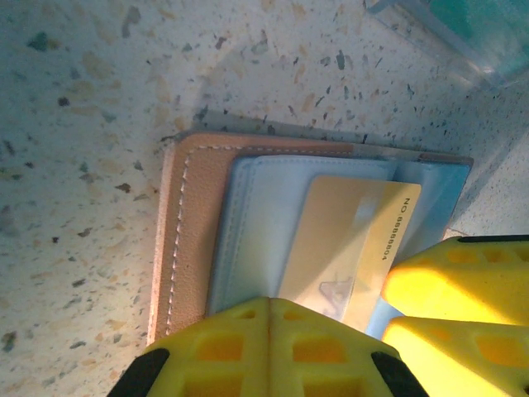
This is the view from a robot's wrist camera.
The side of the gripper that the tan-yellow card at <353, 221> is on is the right.
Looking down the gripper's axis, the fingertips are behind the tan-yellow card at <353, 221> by 0.021 m.
